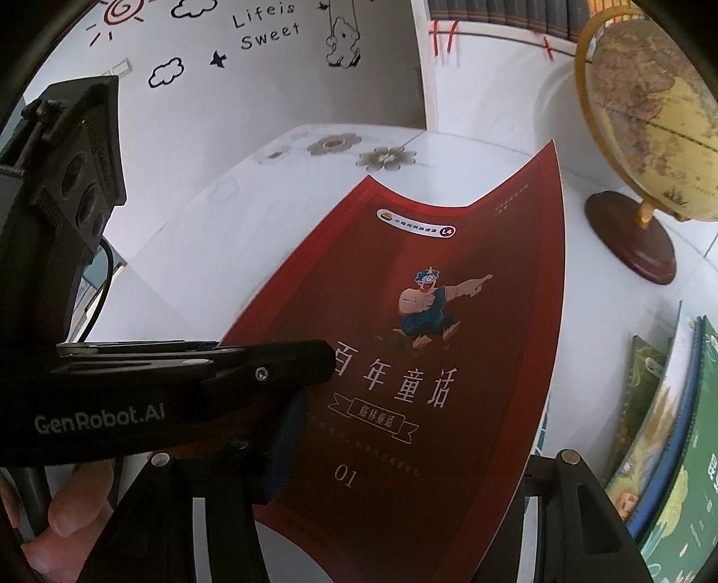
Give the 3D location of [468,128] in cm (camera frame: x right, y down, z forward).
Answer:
(15.3, -27.4, 31.1)

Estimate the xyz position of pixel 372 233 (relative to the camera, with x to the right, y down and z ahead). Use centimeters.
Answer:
(0.7, -5.6, 17.8)

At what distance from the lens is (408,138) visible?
34.4 centimetres

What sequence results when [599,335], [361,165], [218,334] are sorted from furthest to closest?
[361,165]
[218,334]
[599,335]

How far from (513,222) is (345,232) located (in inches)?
4.09

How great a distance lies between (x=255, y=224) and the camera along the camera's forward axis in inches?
11.02

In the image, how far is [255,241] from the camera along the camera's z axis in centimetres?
26.0

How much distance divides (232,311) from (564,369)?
0.826 feet

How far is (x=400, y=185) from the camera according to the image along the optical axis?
271 mm

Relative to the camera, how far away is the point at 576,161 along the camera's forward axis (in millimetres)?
242

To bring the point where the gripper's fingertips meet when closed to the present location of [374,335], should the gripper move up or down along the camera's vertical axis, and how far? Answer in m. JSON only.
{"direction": "up", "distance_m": 0.027}

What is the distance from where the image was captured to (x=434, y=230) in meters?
0.175

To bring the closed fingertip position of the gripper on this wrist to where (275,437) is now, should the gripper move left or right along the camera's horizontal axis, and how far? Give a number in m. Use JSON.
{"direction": "left", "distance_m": 0.029}

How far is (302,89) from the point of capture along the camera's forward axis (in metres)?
1.159

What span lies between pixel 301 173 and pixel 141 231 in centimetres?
110.6

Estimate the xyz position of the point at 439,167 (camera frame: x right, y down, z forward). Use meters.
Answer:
(0.091, -0.178, 0.284)

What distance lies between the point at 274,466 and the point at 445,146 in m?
0.397

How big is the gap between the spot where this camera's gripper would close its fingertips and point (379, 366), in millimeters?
16

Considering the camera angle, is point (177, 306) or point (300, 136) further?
point (300, 136)

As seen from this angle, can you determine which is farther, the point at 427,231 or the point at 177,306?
the point at 177,306

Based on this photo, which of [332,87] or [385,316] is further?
[332,87]

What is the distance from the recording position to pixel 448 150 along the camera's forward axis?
0.308 meters

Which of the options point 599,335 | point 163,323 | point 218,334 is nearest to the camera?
point 599,335

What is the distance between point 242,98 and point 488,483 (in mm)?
1554

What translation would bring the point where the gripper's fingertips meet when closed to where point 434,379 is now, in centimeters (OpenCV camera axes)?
(3.0, -1.0, -1.5)

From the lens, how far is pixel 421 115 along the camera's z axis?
2184 millimetres

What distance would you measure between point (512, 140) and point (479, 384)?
0.374 meters
